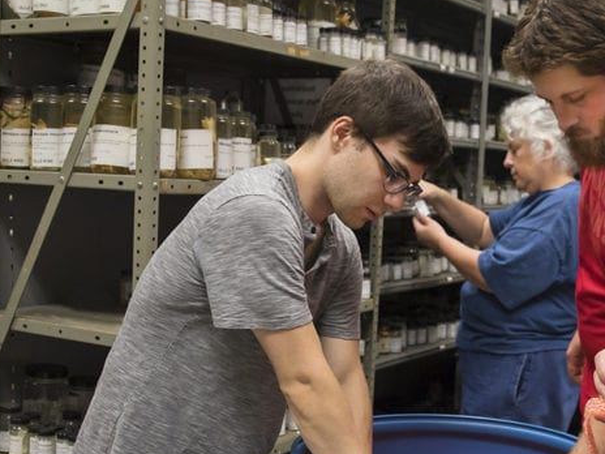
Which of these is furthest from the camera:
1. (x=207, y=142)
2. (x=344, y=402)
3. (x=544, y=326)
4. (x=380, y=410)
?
(x=380, y=410)

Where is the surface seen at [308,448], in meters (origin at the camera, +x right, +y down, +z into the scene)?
(0.01, 0.41, 1.69)

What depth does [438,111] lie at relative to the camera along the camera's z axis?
5.88ft

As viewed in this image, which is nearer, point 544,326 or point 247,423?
point 247,423

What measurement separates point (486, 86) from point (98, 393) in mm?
3659

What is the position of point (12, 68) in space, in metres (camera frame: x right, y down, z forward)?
(-0.80, -0.44, 2.68)

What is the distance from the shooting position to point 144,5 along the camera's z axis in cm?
225

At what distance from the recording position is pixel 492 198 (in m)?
5.35

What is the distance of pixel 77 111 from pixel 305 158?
91 cm

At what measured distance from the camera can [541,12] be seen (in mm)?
1889

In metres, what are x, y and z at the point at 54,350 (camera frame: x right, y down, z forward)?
(-0.75, 0.38, 2.84)

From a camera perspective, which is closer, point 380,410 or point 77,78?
point 77,78

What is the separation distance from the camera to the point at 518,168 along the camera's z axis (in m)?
3.33

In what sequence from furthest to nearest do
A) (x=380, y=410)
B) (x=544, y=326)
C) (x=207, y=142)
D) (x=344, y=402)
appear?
(x=380, y=410) > (x=544, y=326) > (x=207, y=142) > (x=344, y=402)

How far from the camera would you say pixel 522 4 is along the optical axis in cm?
545

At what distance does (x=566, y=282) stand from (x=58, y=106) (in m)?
1.80

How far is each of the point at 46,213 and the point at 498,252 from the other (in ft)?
5.11

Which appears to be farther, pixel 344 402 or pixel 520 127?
pixel 520 127

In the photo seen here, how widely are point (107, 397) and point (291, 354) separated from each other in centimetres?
42

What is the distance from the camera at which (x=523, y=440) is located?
202 centimetres

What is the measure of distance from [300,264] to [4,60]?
143 cm

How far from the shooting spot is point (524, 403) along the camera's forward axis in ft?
10.7

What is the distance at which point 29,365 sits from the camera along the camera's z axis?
2749 millimetres
